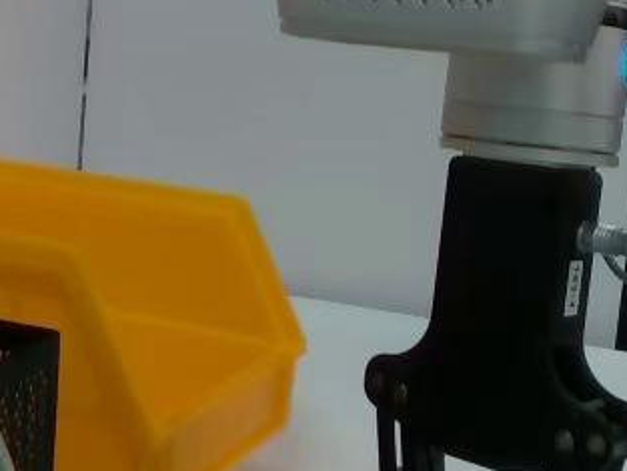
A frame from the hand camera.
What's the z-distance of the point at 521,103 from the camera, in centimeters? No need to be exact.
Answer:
34 cm.
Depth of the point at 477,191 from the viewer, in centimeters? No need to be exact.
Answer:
35 cm.
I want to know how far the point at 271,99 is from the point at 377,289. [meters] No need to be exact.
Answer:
0.15 m.
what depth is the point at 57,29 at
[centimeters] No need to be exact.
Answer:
84 cm.
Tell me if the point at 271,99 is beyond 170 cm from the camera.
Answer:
No.
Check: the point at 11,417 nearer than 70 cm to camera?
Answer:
Yes.
